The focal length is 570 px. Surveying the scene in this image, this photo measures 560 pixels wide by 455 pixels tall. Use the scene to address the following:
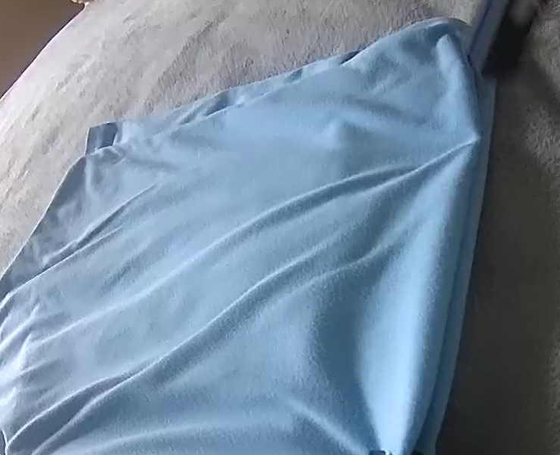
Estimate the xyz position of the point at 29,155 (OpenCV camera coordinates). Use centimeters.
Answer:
(-27.8, -8.8, 57.7)

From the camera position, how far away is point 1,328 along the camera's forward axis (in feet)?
1.03

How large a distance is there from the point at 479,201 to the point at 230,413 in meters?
0.11

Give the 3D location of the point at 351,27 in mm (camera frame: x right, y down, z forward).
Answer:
(39, -123, 329)

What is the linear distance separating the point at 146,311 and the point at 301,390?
0.322 feet

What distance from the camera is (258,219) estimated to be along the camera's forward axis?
23.2 centimetres

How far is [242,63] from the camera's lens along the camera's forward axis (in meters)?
0.38

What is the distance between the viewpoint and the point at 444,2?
0.969 feet

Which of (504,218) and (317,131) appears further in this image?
(317,131)

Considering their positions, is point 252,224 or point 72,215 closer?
point 252,224

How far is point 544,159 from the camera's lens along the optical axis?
7.63 inches

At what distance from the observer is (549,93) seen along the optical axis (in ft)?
0.70

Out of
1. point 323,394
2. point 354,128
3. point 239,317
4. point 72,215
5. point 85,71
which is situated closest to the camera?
point 323,394

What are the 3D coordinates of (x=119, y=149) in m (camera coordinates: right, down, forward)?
(-0.106, -0.053, 0.360)

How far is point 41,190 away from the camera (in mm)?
469

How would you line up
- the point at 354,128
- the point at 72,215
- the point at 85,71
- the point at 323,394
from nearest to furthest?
1. the point at 323,394
2. the point at 354,128
3. the point at 72,215
4. the point at 85,71

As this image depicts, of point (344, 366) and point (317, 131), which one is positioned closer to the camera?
point (344, 366)

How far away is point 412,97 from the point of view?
0.24 metres

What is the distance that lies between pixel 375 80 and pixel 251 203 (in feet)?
0.27

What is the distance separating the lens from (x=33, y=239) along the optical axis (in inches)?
13.85

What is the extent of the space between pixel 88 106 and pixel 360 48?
337 millimetres

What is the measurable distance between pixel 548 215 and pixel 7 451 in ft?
0.86

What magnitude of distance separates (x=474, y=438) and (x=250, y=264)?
11.1 centimetres
